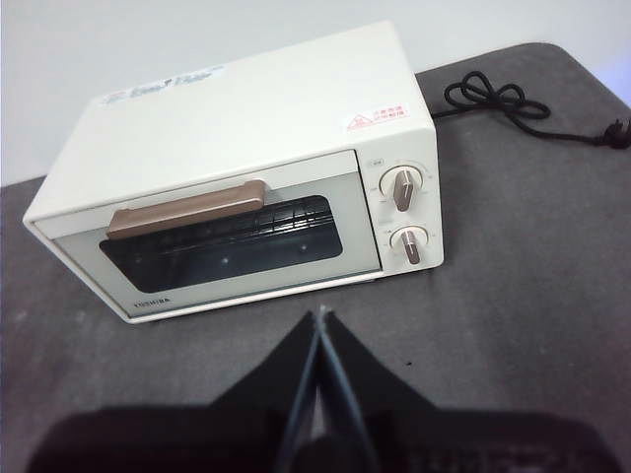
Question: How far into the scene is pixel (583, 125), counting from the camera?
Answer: about 23.9 in

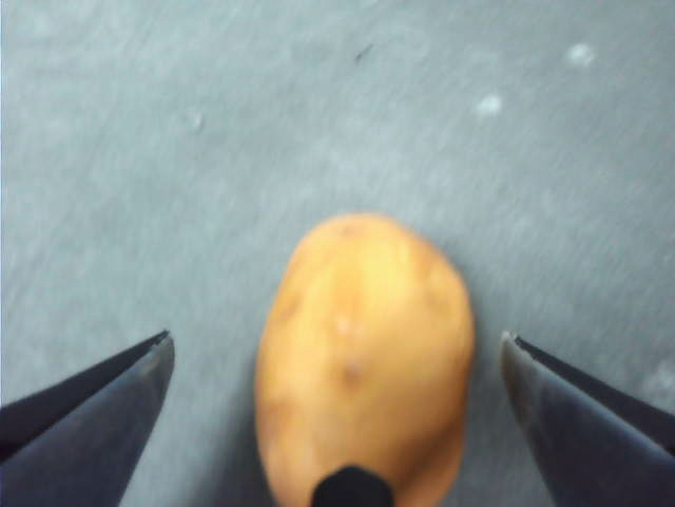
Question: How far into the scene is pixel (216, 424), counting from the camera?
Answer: about 6.1 in

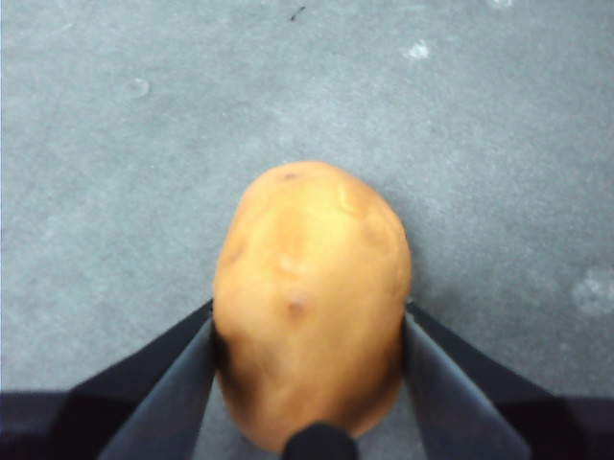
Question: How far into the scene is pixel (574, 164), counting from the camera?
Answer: about 7.3 in

